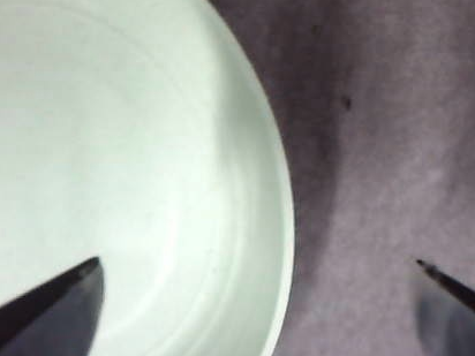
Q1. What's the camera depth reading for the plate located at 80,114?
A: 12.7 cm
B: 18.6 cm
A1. B

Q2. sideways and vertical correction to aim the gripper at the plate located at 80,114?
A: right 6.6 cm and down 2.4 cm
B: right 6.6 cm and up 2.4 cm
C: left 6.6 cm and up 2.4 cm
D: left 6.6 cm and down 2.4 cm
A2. C

